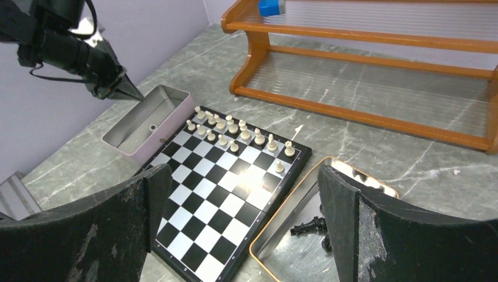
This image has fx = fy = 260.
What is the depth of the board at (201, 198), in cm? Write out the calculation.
True span ≈ 28.2 cm
Edge pixels: (163, 259), (250, 124)
Apparent span = √((250 − 163)² + (259 − 124)²) = 161 px
Depth = focal length × true span ÷ apparent span = 260 × 28.2 ÷ 161 = 45.5 cm
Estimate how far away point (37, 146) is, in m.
0.616
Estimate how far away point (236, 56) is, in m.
0.715
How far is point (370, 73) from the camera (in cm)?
55.8
